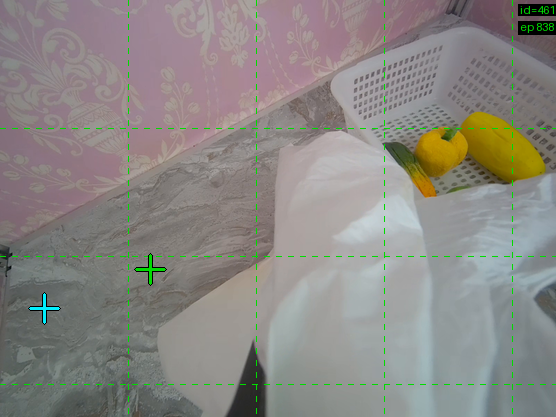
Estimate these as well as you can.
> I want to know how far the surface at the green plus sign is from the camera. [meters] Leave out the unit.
0.385
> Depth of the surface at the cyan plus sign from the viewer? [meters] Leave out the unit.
0.378
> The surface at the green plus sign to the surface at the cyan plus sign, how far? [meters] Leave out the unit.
0.187
